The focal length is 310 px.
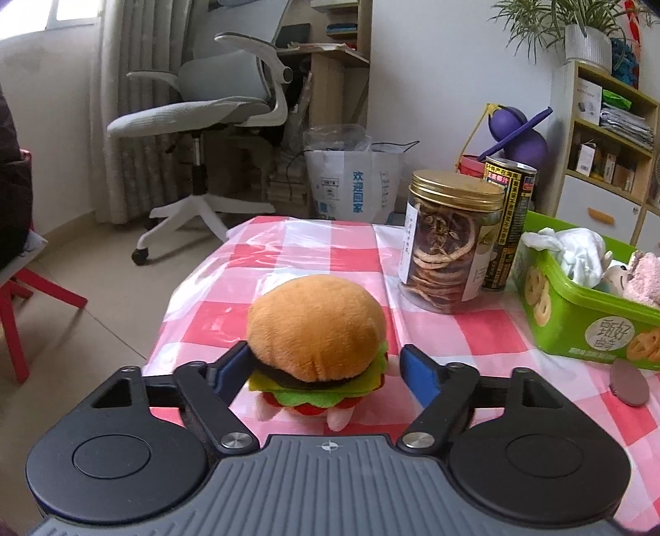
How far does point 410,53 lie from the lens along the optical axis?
1004mm

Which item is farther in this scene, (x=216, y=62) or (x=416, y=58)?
(x=416, y=58)

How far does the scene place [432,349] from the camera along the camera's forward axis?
0.21 m

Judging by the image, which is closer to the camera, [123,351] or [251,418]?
[251,418]

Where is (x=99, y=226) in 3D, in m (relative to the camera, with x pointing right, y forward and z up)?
(-1.087, 1.150, 0.248)

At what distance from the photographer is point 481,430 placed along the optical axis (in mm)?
59

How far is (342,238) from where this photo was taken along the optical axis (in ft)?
1.21

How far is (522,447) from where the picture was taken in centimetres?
5.0

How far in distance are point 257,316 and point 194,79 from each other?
1238 mm

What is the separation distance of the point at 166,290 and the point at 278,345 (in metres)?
0.81

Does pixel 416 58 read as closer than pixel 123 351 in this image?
No

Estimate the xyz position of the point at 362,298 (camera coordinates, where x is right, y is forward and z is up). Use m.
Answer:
(0.016, 0.144, -0.009)

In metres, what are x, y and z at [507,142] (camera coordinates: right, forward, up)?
(0.590, 0.823, 0.448)

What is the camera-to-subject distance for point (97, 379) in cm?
50.6

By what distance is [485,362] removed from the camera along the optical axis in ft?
0.66

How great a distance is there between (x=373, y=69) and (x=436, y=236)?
1.25 metres

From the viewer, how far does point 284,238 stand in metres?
0.36

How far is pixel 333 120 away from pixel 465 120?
0.56m

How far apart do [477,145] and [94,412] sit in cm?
126.8

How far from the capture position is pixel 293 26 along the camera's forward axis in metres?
1.20

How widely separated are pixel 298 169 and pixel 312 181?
4.77 inches

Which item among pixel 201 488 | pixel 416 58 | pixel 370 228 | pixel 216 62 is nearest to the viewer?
pixel 201 488

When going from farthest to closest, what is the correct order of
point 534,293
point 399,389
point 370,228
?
point 370,228 > point 534,293 > point 399,389
